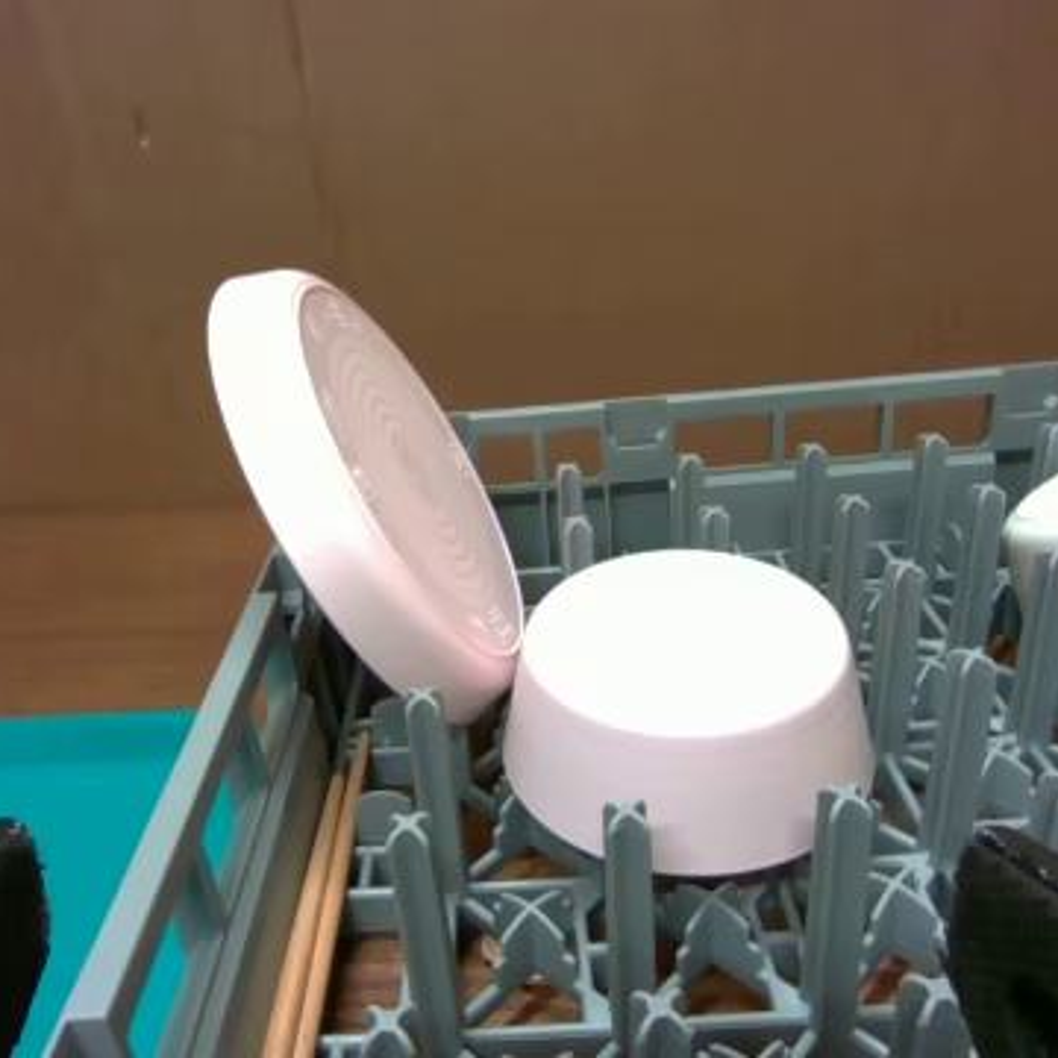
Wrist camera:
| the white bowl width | 103 mm |
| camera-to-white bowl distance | 261 mm |
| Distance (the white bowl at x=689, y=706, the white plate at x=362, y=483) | 117 mm |
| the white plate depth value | 294 mm |
